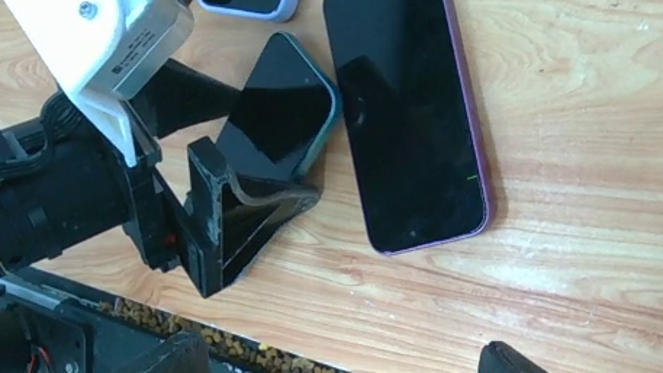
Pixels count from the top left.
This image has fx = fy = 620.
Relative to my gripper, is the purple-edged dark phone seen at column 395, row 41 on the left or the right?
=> Right
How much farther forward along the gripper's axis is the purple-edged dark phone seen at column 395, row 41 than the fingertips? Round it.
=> 20 cm
